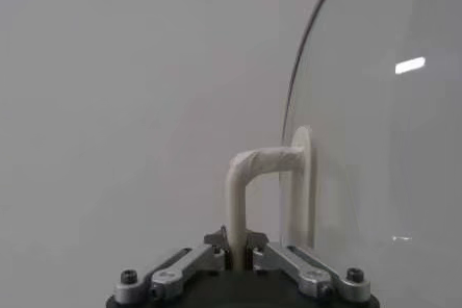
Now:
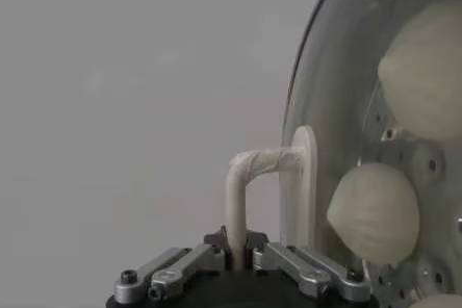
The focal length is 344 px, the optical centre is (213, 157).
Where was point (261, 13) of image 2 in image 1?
out of view
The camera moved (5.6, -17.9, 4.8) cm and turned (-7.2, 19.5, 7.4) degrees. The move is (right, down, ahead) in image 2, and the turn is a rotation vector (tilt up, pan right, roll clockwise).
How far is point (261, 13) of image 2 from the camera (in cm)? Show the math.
In image 1: out of view, so can't triangulate
Depth by eye ≈ 45.5 cm
